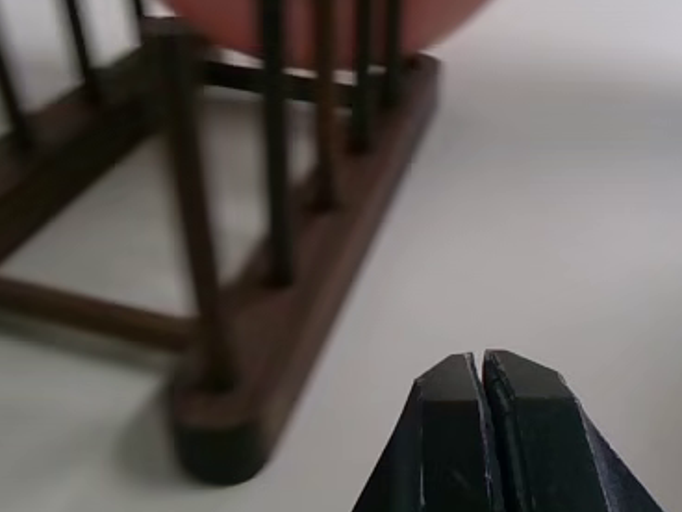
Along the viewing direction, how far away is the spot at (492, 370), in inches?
3.4 inches
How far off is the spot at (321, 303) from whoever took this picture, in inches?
7.2 inches
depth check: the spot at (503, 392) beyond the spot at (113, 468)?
nope
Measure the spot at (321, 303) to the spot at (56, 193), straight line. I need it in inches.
4.4 inches
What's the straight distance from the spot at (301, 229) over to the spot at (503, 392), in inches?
5.2 inches
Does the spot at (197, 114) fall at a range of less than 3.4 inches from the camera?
nope
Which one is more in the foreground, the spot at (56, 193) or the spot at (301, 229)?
the spot at (301, 229)
